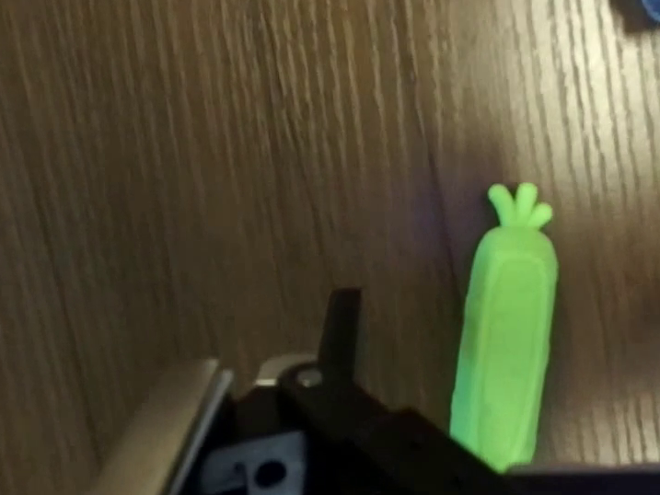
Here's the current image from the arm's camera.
Which is at a greater distance from the camera, the spoon near [507, 335] or the brown table near [100, 132]?
[A] the brown table
[B] the spoon
[A]
Give the depth of pixel [136, 132] relative to the camera.
[A] 4.2 inches
[B] 7.3 inches
[B]
What's the camera's distance to pixel [85, 227]?
[A] 4.5 inches
[B] 7.5 inches
[B]
Estimate how far from the lens pixel [648, 435] is.
[A] 4.1 inches
[B] 7.0 inches
[B]
